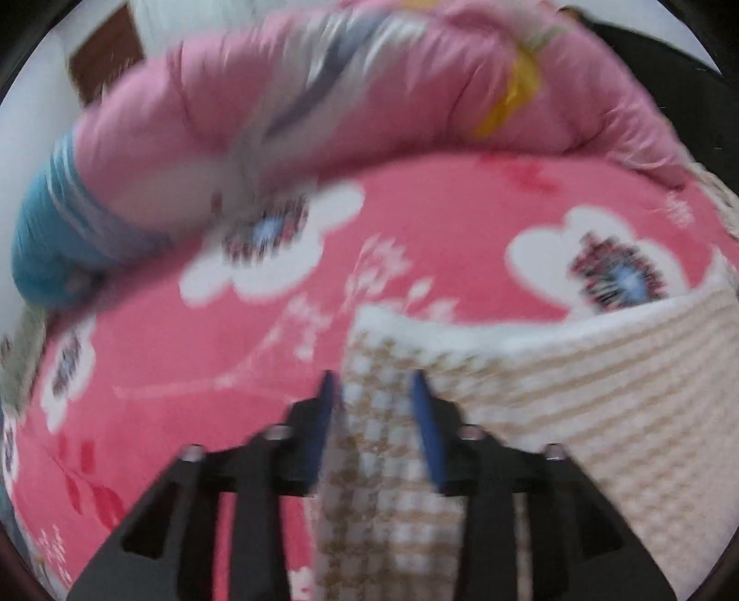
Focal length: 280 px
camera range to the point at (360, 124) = 12.3 inches
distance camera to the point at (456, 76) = 10.1 inches
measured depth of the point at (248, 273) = 11.1 inches
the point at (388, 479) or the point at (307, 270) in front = The point at (388, 479)
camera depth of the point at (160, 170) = 10.0 inches
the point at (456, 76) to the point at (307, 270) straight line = 12.3 inches
